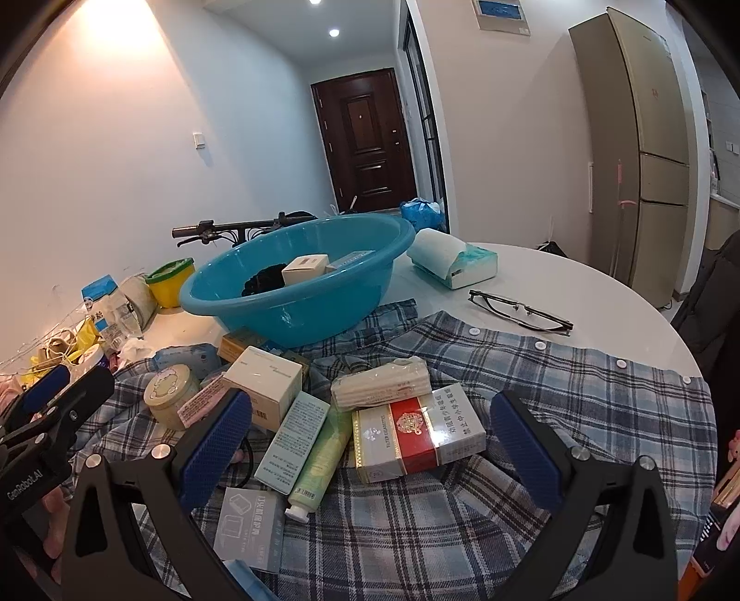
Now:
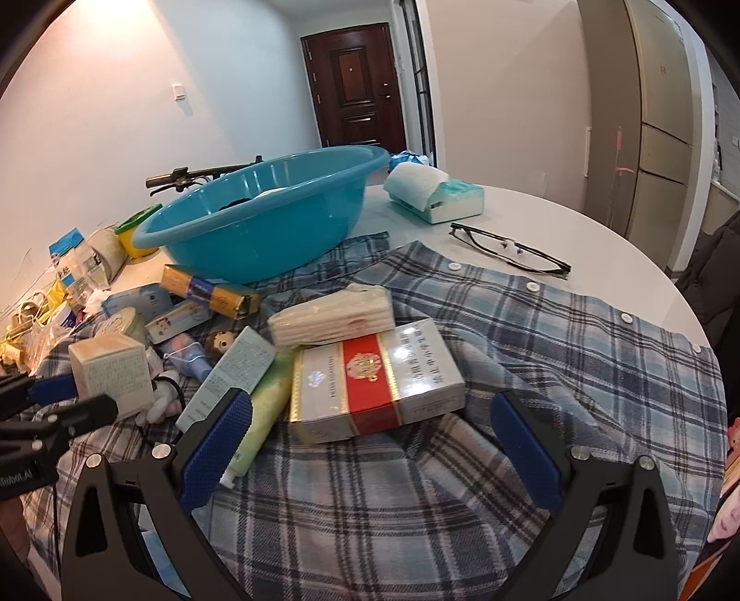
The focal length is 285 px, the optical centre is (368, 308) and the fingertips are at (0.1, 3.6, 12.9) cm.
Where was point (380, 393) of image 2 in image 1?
[424, 443]
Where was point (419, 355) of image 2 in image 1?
[451, 413]
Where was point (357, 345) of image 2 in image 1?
[403, 406]
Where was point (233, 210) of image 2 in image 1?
[288, 289]
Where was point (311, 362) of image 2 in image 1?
[367, 420]
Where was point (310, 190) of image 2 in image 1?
[356, 273]
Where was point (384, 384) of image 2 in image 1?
[426, 436]
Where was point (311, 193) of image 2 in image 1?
[356, 275]
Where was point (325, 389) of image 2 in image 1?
[381, 441]
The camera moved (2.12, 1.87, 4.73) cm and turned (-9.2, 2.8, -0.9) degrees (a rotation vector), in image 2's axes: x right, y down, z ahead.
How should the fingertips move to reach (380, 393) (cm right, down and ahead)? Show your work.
In image 1: (424, 443)
Lens distortion: too large to triangulate
Depth ≈ 13.3 cm
Right of the camera = (x − centre x) × depth / focal length = (380 − 368) × 13.3 / 285 = 0.6 cm
Down from the camera = (y − centre y) × depth / focal length = (393 − 308) × 13.3 / 285 = 4.0 cm
Offset = (right, down, depth) − fingertips = (0.6, 4.0, 13.3) − (0.1, 3.6, 12.9) = (0.5, 0.4, 0.4) cm
If I closed now, would that point be between the fingertips? yes
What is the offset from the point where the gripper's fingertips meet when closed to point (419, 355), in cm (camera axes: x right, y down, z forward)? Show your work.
In image 1: (451, 413)
Lens distortion: too large to triangulate
Depth ≈ 14.6 cm
Right of the camera = (x − centre x) × depth / focal length = (419 − 368) × 14.6 / 285 = 2.6 cm
Down from the camera = (y − centre y) × depth / focal length = (355 − 308) × 14.6 / 285 = 2.4 cm
Offset = (right, down, depth) − fingertips = (2.6, 2.4, 14.6) − (0.1, 3.6, 12.9) = (2.5, -1.2, 1.7) cm
If I closed now, would that point be between the fingertips? no
